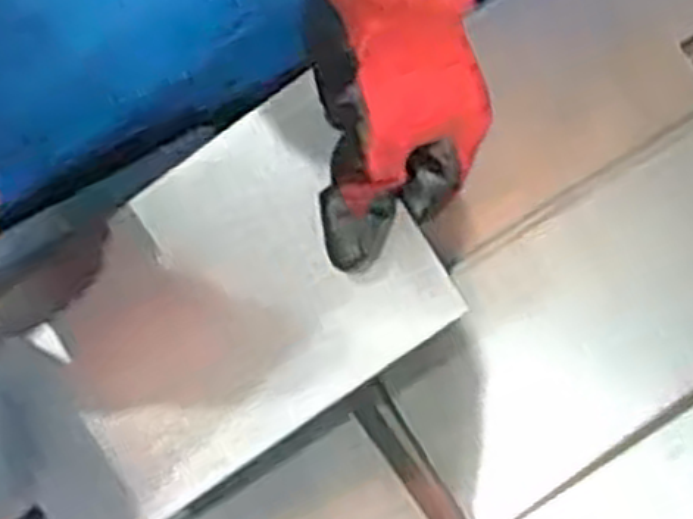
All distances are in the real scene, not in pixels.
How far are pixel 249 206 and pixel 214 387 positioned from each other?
0.077 meters

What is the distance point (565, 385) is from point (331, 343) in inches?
6.60

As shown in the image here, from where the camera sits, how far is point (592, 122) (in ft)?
2.086

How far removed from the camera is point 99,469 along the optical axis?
479mm

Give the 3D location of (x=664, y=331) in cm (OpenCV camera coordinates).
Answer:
(17.1, 3.9, 57.5)

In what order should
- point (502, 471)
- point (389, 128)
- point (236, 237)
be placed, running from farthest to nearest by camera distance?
point (502, 471) → point (236, 237) → point (389, 128)

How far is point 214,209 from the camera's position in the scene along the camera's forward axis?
47.0 centimetres

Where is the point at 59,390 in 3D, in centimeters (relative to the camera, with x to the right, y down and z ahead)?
(-12.0, 5.6, 48.5)

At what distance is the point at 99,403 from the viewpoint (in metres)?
0.481

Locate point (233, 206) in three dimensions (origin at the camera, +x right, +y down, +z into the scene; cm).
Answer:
(-4.5, -2.1, 46.8)

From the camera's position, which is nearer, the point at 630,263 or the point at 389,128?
the point at 389,128

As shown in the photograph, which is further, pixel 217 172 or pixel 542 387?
pixel 542 387

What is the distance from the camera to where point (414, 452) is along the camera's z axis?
559 mm

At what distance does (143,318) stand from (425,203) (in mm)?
131

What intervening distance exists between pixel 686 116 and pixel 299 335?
0.300 meters

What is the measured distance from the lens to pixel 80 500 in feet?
1.577

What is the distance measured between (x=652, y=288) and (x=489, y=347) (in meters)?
0.099

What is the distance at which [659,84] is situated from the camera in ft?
2.103

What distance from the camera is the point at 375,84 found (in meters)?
0.405

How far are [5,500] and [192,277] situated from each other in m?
0.126

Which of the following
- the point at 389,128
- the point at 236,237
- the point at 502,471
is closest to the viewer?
the point at 389,128

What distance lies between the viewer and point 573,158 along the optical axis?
62.9 centimetres

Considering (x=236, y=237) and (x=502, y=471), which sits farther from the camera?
(x=502, y=471)
